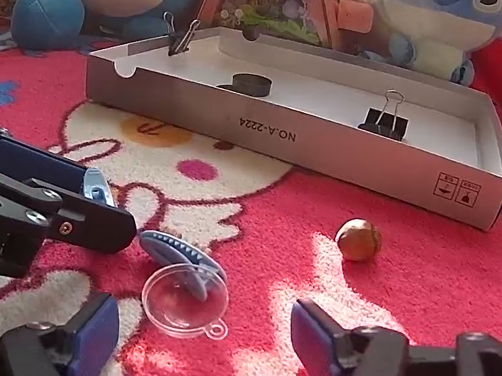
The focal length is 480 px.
> If the black binder clip at pixel x=385, y=122 were pushed to the right in the image, would it end up nearer the photo's centre?
No.
> Suppose a cable pulls the brown nut at pixel x=359, y=240 and the black binder clip at pixel x=385, y=122 toward the lens at the same speed. Does the black binder clip at pixel x=385, y=122 arrive first?
No.
